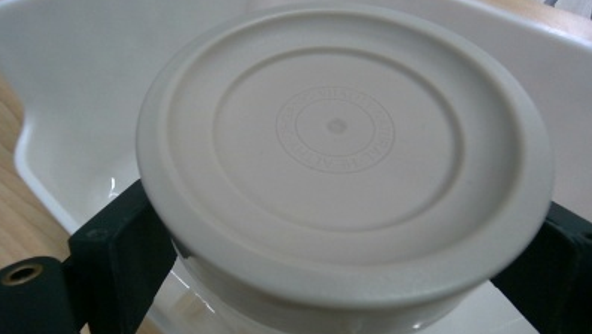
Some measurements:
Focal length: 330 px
**Question:** What's the range from the camera to the tub @ (66, 82)? Measure in millimetres. No need to be exact.
**Answer:** Approx. 128 mm

**Question:** Along the viewing direction, how far away is the surface at (221, 316)? Measure in millimetres. No need to be exact.
**Answer:** Approx. 133 mm

**Question:** I want to know how far the surface at (139, 57) is from the tub @ (66, 82). Measure in millimetres. No need to be exact.
**Answer:** Approx. 34 mm

**Question:** What's the straight distance from the surface at (121, 5) over to the surface at (102, 140)? Measure in millimetres. No need to be exact.
**Answer:** Approx. 63 mm

**Question:** Determine whether the surface at (121, 5) is positioned farther from the camera than the surface at (102, 140).
**Answer:** No

**Question:** Along the viewing direction, how far away is the surface at (442, 199)? Measure in millimetres. No need to be exact.
**Answer:** Approx. 66 mm

**Question:** The surface at (139, 57) and the surface at (446, 190): which one is nearer to the camera?
**Answer:** The surface at (446, 190)

**Question:** How far from the surface at (446, 190) is the surface at (221, 316)? Measure in millimetres. No need to be exact.
**Answer:** Approx. 107 mm

